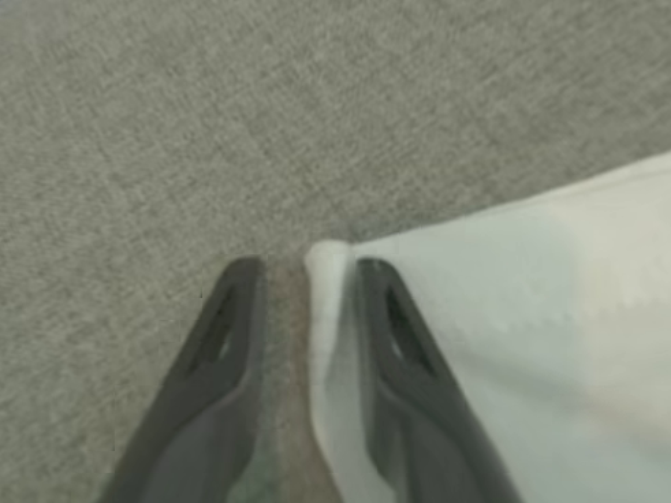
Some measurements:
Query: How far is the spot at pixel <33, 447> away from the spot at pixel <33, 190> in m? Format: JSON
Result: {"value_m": 0.042}
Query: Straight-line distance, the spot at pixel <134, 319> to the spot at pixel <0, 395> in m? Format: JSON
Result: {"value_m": 0.024}
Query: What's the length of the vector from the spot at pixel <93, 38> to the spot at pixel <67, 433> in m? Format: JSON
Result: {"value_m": 0.070}
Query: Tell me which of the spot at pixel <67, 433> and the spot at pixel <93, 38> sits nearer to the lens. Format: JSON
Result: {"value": "spot at pixel <67, 433>"}
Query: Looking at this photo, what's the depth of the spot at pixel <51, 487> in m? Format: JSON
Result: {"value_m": 0.093}
